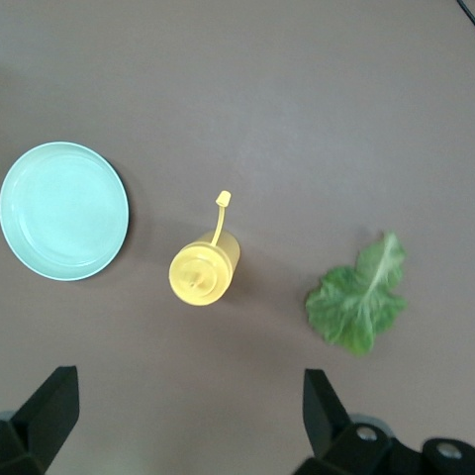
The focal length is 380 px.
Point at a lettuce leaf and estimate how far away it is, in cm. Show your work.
Position in the image: (358, 298)
Opposite edges: (324, 338), (402, 248)
Apparent size = sqrt((402 - 324)^2 + (338 - 248)^2) = 119 px
Real size ≈ 16.2 cm
Depth = focal length * real size / apparent size = 380 * 16.2 / 119 = 51.7 cm
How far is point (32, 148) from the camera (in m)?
0.568
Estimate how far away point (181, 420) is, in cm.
58.1
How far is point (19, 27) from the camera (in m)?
0.551
